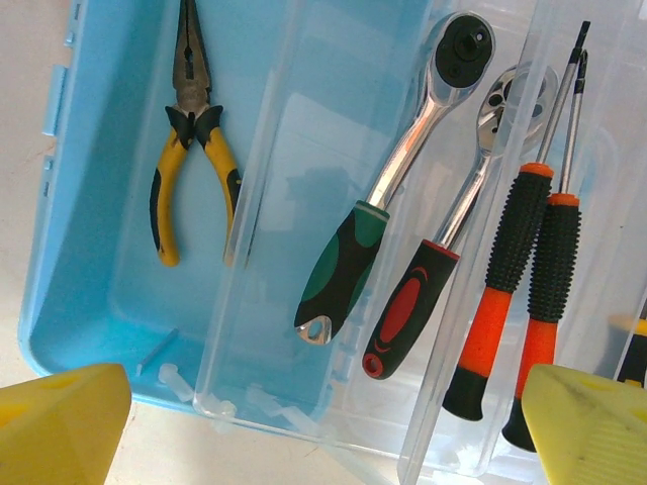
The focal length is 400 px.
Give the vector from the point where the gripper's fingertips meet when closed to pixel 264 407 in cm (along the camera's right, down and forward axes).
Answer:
(-2.8, 4.3, 9.0)

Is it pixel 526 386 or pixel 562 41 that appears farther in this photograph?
pixel 562 41

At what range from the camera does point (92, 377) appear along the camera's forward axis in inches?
3.23

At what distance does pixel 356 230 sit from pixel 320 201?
8.7 cm

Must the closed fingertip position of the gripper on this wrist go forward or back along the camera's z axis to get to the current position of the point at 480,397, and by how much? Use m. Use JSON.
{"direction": "forward", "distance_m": 0.050}

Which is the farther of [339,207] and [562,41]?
[339,207]

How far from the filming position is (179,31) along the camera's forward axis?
0.757 ft

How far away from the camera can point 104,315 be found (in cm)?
24.9

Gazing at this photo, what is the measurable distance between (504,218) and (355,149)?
0.126 metres

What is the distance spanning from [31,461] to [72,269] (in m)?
0.168

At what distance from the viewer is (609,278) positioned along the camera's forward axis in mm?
261

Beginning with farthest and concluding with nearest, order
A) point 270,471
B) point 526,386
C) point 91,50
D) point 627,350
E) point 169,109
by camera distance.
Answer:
point 270,471, point 169,109, point 91,50, point 627,350, point 526,386

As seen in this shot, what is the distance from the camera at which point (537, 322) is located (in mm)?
145

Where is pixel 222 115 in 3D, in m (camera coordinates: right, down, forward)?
(-0.060, -0.078, 0.243)

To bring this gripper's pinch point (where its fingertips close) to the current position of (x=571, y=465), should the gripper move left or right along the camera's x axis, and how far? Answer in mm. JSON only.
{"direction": "right", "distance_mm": 48}

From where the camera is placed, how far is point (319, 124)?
245 millimetres

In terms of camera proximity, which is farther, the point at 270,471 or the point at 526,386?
the point at 270,471

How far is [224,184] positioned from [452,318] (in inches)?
6.06

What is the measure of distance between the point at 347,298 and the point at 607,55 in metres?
0.229

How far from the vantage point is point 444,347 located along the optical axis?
0.480ft

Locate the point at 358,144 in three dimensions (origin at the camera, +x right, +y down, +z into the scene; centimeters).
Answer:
(2.3, -6.1, 24.7)

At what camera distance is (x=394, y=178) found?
0.558 ft

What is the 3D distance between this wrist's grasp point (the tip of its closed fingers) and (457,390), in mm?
72

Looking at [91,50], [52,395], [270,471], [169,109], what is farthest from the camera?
[270,471]

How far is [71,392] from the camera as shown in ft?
0.248

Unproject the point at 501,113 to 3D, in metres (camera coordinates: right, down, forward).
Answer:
(0.074, -0.053, 0.162)

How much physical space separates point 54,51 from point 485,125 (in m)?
0.254
